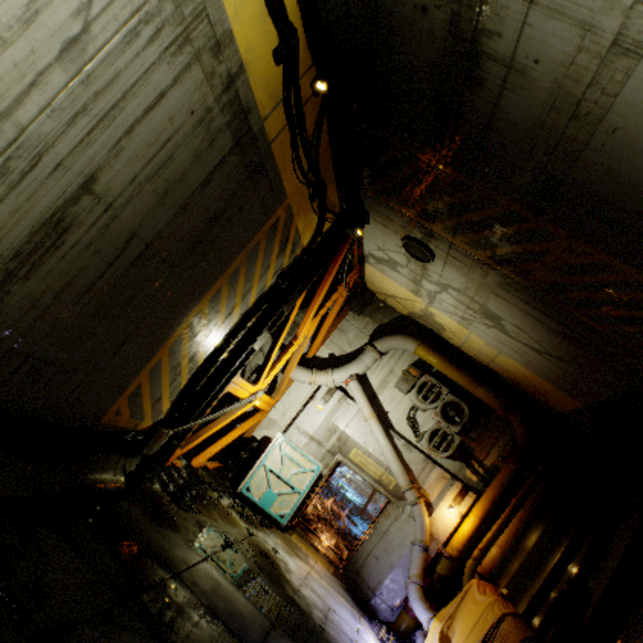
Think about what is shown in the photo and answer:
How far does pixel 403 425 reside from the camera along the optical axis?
14342 millimetres

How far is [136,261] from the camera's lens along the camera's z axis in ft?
18.3

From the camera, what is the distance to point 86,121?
13.2 feet

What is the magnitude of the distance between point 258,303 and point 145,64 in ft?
17.3

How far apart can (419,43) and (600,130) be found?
2276 millimetres

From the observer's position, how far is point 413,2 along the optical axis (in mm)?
5477

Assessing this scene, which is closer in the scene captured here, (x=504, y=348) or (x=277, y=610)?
(x=277, y=610)

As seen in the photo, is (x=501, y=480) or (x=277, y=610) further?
(x=501, y=480)

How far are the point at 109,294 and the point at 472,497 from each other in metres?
11.2

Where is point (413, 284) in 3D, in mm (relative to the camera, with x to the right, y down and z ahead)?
(2313, -925, 12623)

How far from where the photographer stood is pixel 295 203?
8041 mm

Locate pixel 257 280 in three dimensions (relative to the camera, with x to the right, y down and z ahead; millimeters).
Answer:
(-1142, -717, 8545)

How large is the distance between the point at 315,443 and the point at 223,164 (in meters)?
10.0

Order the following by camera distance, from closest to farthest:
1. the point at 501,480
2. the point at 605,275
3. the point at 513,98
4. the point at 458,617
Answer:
the point at 513,98, the point at 605,275, the point at 458,617, the point at 501,480

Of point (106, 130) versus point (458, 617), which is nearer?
point (106, 130)

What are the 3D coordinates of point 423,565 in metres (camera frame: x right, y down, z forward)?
(2.58, 6.22, 12.47)

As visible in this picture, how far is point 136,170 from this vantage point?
15.7 feet

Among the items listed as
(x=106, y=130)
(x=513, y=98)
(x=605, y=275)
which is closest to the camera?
(x=106, y=130)

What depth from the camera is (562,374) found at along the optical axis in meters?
11.2

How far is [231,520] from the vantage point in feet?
35.9

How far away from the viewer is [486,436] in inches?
552

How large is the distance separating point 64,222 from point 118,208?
0.59m

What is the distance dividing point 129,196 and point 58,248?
866mm
